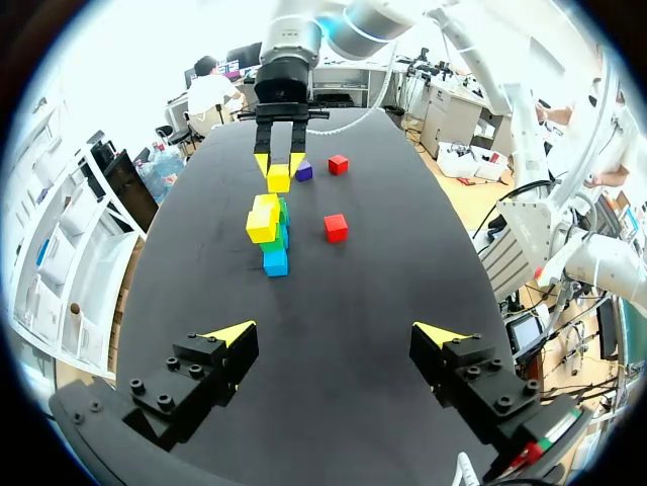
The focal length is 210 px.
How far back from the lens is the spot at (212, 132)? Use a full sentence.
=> The depth of the spot at (212, 132) is 63.9 centimeters.
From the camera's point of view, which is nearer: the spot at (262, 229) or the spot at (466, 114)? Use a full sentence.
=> In this photo, of the spot at (262, 229) and the spot at (466, 114), the one closer to the camera is the spot at (262, 229).
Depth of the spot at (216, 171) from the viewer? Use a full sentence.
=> The spot at (216, 171) is at a depth of 47.3 centimeters.
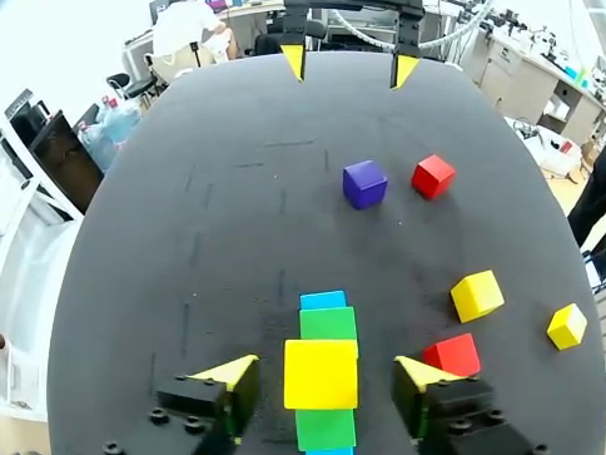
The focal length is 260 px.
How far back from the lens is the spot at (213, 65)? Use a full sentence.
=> The depth of the spot at (213, 65) is 53.2 centimeters.
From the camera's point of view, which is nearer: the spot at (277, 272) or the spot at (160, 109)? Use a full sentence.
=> In this photo, of the spot at (277, 272) and the spot at (160, 109), the one closer to the camera is the spot at (277, 272).
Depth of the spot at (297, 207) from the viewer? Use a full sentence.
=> The spot at (297, 207) is at a depth of 26.0 centimeters.
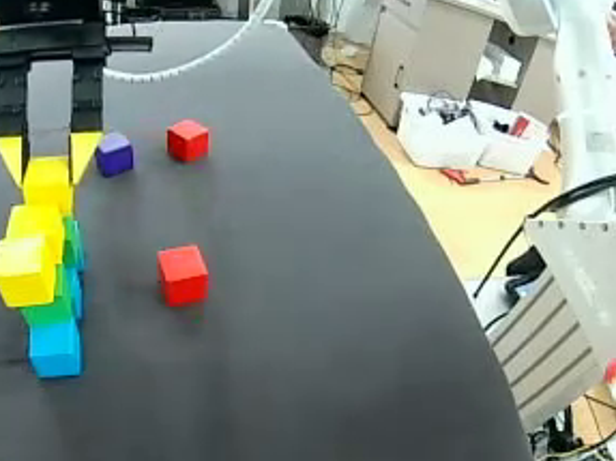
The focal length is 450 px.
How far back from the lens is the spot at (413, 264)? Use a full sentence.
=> The depth of the spot at (413, 264) is 41.7 centimeters.
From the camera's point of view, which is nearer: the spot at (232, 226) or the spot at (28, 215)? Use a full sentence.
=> In this photo, of the spot at (232, 226) and the spot at (28, 215), the one closer to the camera is the spot at (28, 215).
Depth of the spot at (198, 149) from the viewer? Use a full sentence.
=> The spot at (198, 149) is at a depth of 45.1 centimeters.
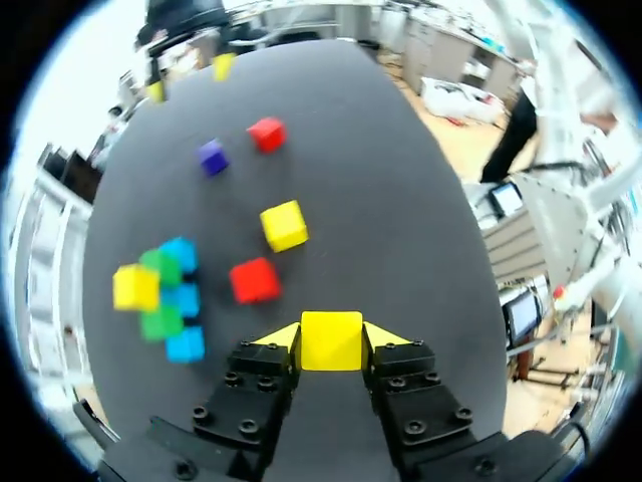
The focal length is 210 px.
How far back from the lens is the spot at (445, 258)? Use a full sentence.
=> The depth of the spot at (445, 258) is 20.4 centimeters.
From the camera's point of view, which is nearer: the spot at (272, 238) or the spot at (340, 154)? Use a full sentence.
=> In this photo, of the spot at (272, 238) and the spot at (340, 154), the one closer to the camera is the spot at (272, 238).
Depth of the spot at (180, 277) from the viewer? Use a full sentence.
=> The spot at (180, 277) is at a depth of 16.5 centimeters.
